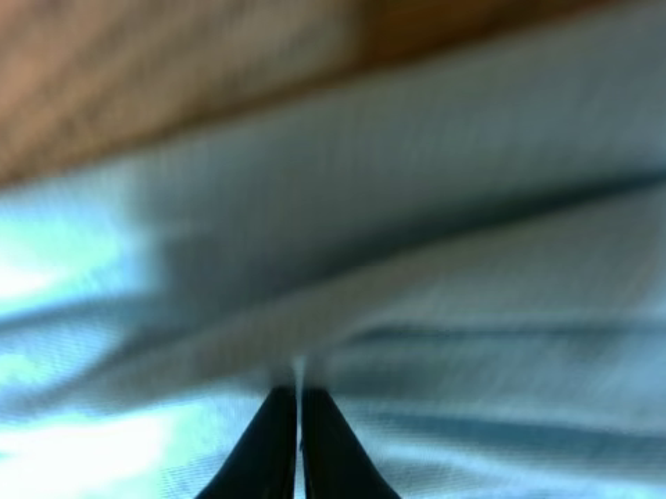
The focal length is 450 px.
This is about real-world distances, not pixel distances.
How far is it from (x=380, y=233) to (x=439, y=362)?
1.20 inches

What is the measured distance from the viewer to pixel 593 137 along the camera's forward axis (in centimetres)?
7.1

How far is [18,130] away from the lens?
80mm

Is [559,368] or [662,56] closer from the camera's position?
[662,56]

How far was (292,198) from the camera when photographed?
0.080 m

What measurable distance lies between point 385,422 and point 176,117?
0.075m

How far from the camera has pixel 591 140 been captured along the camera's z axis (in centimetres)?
7.1

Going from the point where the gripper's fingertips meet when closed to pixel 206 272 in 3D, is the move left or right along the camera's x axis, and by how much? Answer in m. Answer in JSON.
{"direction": "left", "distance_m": 0.018}

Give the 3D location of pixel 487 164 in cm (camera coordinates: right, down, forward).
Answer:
(2.5, -1.4, 7.5)

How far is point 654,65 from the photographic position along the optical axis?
65 mm

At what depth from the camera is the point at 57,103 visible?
0.076 meters

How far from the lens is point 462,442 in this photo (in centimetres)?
10.0

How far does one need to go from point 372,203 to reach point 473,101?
0.023 metres

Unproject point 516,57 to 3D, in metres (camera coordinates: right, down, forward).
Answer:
(0.026, -0.028, 0.066)

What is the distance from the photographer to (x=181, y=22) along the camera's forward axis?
68 millimetres

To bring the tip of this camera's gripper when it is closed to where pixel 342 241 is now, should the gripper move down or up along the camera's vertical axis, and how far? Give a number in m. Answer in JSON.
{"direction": "up", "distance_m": 0.036}

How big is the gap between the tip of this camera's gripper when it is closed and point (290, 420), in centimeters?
1.2

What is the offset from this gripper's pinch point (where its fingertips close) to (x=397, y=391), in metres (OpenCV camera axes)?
(0.021, -0.005, 0.001)

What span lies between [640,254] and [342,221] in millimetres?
50

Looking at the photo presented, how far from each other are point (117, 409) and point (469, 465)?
81 mm

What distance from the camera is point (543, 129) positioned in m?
0.071

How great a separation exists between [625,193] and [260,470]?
2.75 inches

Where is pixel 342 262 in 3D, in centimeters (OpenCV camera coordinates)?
(0.2, 0.2, 8.6)

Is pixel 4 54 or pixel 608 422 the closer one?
pixel 4 54
